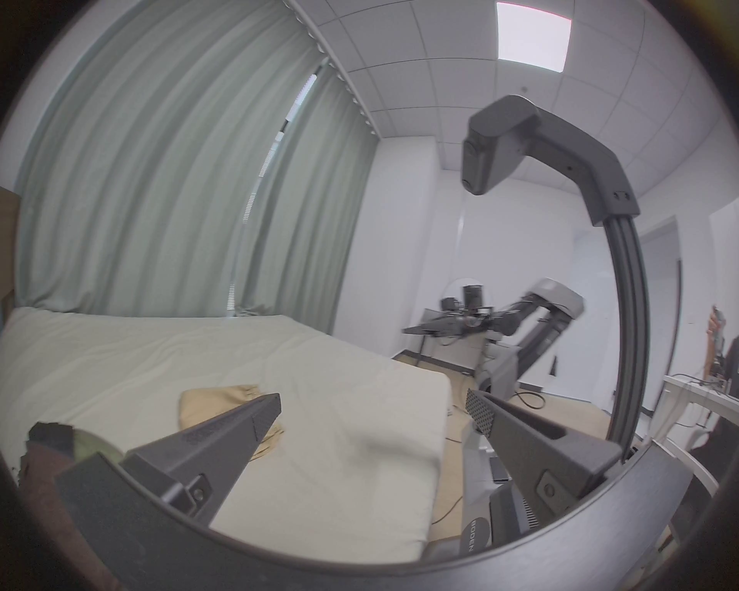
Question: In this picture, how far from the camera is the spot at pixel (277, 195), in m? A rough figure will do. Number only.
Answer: 1.35

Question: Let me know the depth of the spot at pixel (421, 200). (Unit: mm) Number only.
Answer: 2202

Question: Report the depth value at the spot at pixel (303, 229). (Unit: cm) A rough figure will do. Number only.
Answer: 171

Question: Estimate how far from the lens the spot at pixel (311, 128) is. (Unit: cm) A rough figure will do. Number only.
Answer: 138

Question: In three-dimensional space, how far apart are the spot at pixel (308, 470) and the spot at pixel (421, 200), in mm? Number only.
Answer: 2526

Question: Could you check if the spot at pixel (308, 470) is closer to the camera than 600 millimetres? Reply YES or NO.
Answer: YES

